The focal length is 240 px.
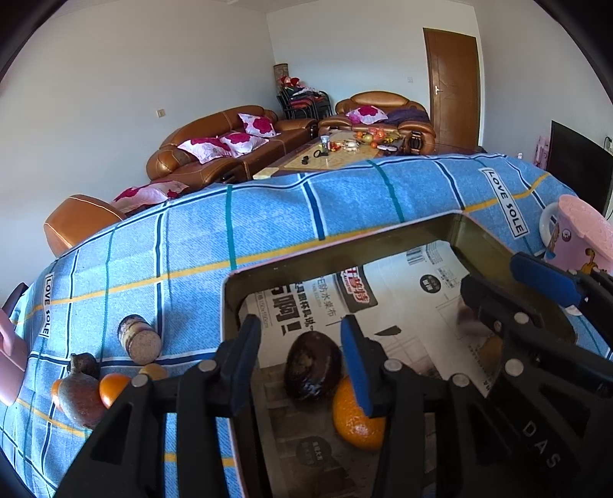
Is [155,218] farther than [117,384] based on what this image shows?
Yes

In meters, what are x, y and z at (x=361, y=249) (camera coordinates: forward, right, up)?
(0.170, 0.046, 0.009)

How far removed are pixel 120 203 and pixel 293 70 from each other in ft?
12.243

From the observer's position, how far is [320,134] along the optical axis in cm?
277.2

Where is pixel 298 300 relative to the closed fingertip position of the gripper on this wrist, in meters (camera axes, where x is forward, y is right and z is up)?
(0.040, -0.001, 0.007)

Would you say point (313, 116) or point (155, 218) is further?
point (313, 116)

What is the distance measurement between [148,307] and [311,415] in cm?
17.1

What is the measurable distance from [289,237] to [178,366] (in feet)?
0.456

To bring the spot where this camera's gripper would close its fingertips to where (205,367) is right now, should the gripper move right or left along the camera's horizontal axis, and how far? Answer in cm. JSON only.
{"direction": "left", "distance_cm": 3.3}

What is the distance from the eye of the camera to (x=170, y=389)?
65 millimetres

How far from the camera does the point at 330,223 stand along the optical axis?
19.6 centimetres

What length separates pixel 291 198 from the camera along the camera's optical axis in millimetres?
209

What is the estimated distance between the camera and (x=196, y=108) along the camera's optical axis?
7.041 feet

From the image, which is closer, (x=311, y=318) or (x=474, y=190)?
(x=311, y=318)

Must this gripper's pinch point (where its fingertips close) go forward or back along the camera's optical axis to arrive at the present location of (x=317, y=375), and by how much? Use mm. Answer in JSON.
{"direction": "back", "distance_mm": 22}

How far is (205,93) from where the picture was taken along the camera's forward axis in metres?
2.168

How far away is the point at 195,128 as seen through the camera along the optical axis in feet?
6.631

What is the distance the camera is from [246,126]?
2.394m

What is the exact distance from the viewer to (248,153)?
2046 mm

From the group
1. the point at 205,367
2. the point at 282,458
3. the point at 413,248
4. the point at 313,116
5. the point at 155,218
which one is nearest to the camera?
the point at 205,367

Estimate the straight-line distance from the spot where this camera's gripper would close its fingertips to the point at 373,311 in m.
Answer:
0.062

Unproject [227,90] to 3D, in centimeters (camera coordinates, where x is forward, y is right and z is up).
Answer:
(242.8, -97.9, 230.9)

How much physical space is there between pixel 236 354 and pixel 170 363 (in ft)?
0.364

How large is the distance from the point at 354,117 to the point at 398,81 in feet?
3.994

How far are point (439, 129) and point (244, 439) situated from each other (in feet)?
13.883

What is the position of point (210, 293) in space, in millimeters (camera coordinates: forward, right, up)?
(190, -77, -27)

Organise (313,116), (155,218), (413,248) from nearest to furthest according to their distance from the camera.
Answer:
1. (413,248)
2. (155,218)
3. (313,116)
